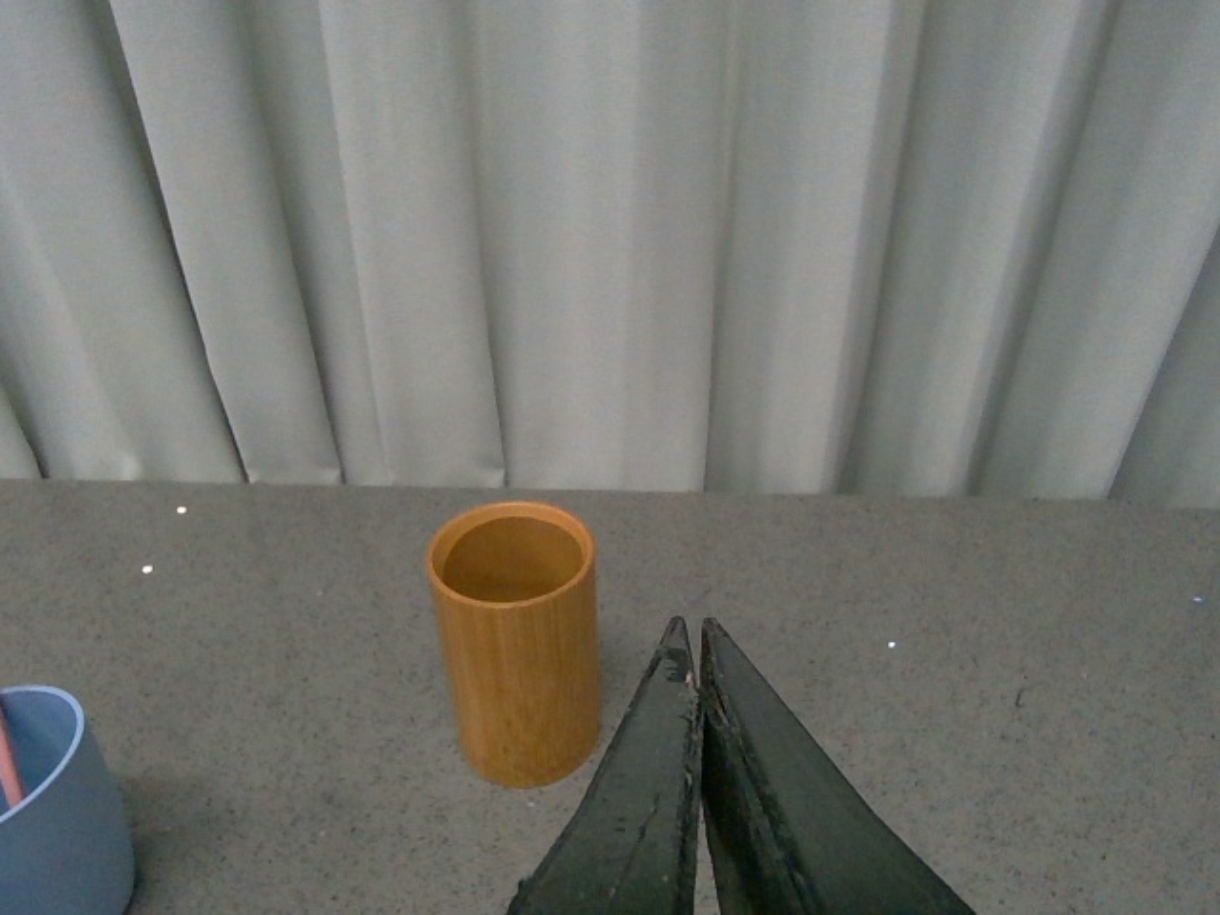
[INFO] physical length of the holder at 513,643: 15.0 centimeters
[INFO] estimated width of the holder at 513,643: 7.8 centimeters
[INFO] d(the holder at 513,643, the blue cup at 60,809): 18.7 centimeters
